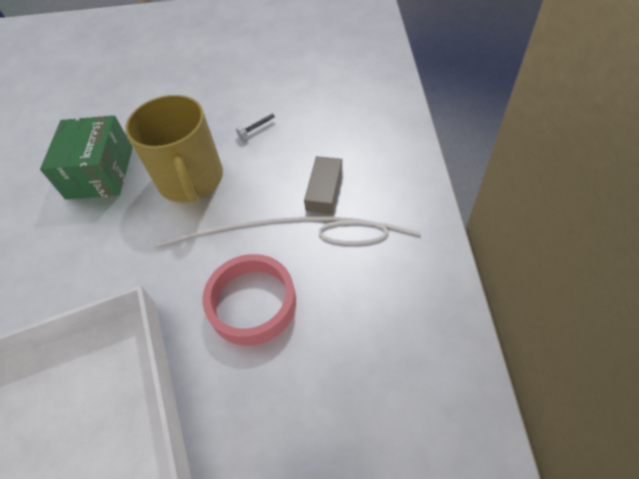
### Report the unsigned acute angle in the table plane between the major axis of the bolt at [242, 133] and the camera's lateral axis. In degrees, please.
38 deg.

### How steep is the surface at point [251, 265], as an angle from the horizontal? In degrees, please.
89 deg.

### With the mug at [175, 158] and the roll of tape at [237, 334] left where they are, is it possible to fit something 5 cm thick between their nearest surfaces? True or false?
True.

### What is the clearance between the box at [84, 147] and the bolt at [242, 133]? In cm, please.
14 cm.

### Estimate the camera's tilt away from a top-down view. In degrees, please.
34 deg.

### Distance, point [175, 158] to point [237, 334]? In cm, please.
20 cm.

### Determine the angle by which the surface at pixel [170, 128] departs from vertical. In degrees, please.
0 deg.

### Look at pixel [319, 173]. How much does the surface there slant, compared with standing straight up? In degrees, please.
90 deg.

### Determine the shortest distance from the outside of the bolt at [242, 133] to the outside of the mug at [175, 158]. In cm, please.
4 cm.

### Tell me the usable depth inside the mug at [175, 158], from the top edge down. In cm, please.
9 cm.

